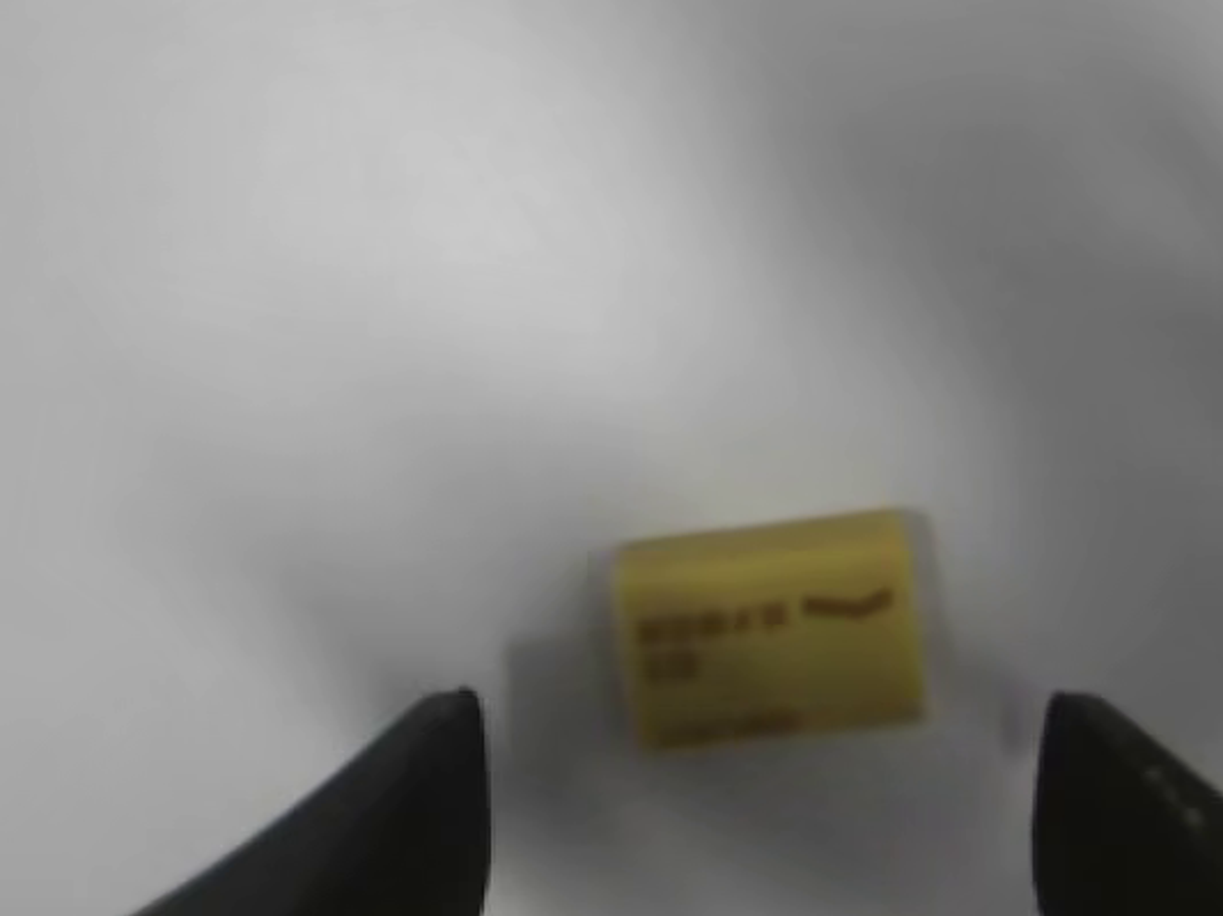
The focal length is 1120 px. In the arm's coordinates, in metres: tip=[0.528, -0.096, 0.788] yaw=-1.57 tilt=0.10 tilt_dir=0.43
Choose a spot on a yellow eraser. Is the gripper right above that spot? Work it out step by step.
Yellow eraser: pixel (767, 630)
Spot straight below the gripper: (762, 737)
Offset right in the image ≈ 0.000 m
Offset up in the image ≈ 0.018 m
Image right, in the arm's axes = (cos(yaw), sin(yaw)) = (cos(-1.57), sin(-1.57)) = (0.001, -1.000)
Image up, in the arm's axes = (-sin(yaw), cos(yaw)) = (1.000, 0.001)
Move = offset right × image right + offset up × image up = 0.000 × (0.001, -1.000) + 0.018 × (1.000, 0.001) = (0.018, 0.000) m
Goal = tip + move = (0.528, -0.096) + (0.018, 0.000) = (0.546, -0.096) m
Distance to move = √(0.018² + 0.000²) = 0.018 m
Lined up (within 0.02 m)? 0.018 < 0.02, so yes
